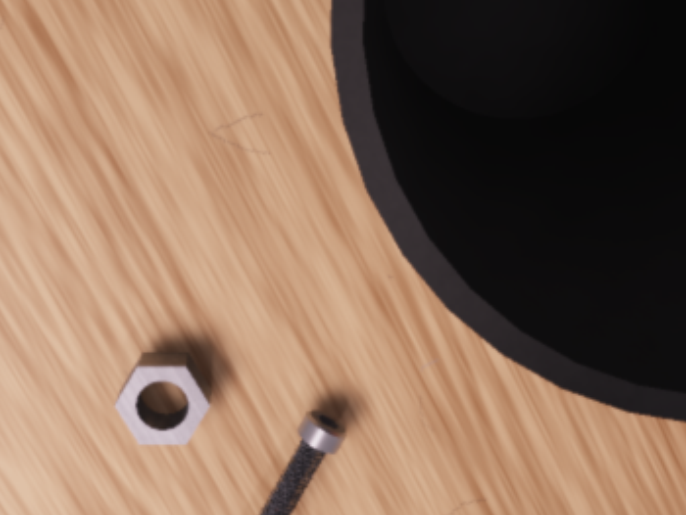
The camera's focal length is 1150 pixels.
Operator: Quick one: depth of the point at (345, 459)? Round it.
Robot: 9 inches
Operator: Quick one: depth of the point at (683, 143)? Round it.
Robot: 7 inches
Operator: From the camera, how far is the cup near (645, 61)? Round it.
Robot: 8 inches
